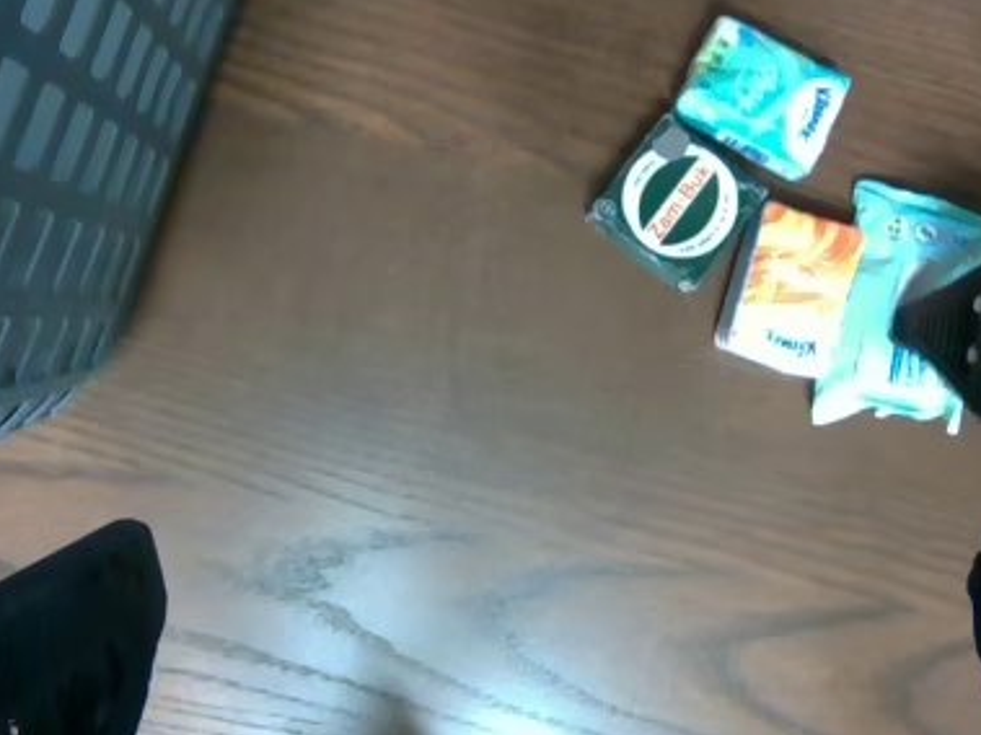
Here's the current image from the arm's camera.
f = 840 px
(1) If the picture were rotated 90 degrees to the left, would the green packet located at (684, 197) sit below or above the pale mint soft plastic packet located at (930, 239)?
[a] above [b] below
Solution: [b] below
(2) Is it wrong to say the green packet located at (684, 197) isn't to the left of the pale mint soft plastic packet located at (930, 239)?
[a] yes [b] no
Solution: [a] yes
